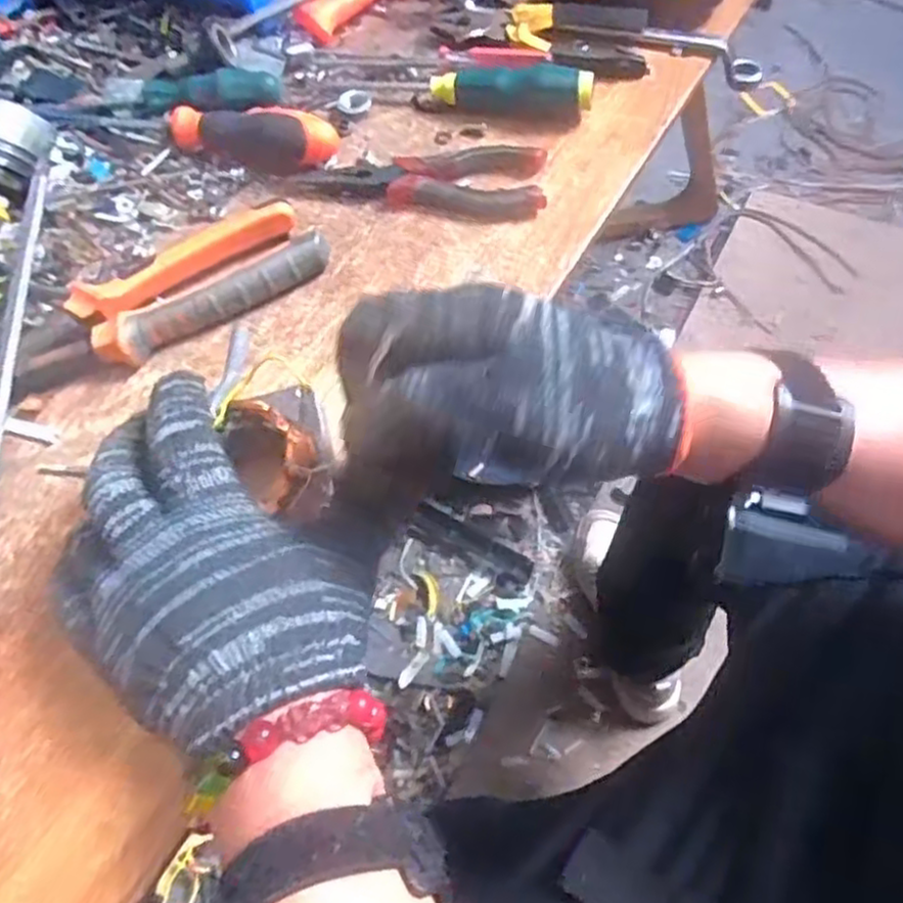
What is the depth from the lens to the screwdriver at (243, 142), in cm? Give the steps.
Edges: (170, 140), (340, 140)
Real span parallel to the image plane ≈ 10.8 cm
Span in pixels = 340 − 170 = 170 px
Focal length ≈ 730 px
Distance from the camera = focal length × real span / span in pixels = 730 × 10.8 / 170 = 46.4 cm
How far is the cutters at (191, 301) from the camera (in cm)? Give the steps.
Edges: (15, 376), (325, 238)
Real span parallel to the image plane ≈ 18.6 cm
Span in pixels = √((325 − 15)² + (376 − 238)²) = 339 px
Distance from the camera = focal length × real span / span in pixels = 730 × 18.6 / 339 = 40.1 cm
